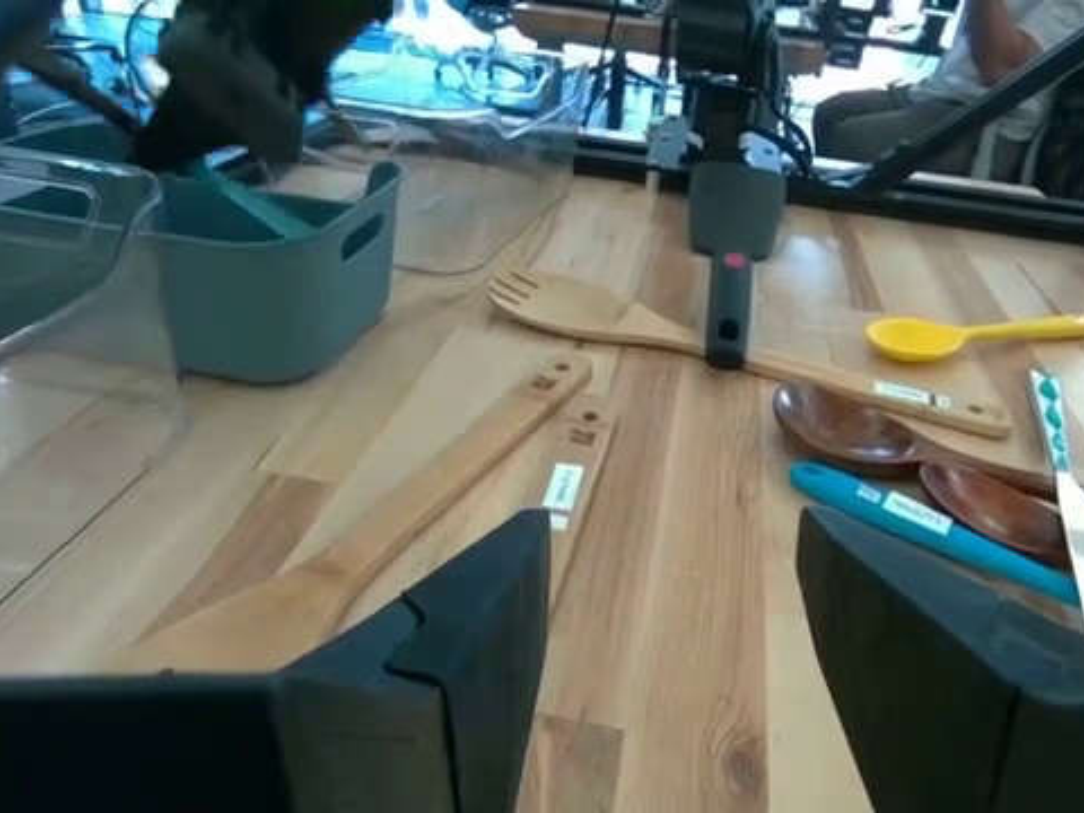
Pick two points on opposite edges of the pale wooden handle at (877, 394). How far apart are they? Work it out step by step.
Actual size ≈ 14.2 cm
Edges: (749, 364), (1010, 426)
Apparent size = √((1010 − 749)² + (426 − 364)²) = 268 px
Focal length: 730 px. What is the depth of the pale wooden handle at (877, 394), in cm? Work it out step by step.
Depth = focal length × actual size / apparent size = 730 × 14.2 / 268 = 38.7 cm
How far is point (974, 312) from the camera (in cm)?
51.4
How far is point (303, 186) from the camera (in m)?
0.465
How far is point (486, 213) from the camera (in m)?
0.572
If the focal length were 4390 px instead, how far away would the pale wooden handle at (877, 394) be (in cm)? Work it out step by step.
Depth = focal length × actual size / apparent size = 4390 × 14.2 / 268 = 232.6 cm
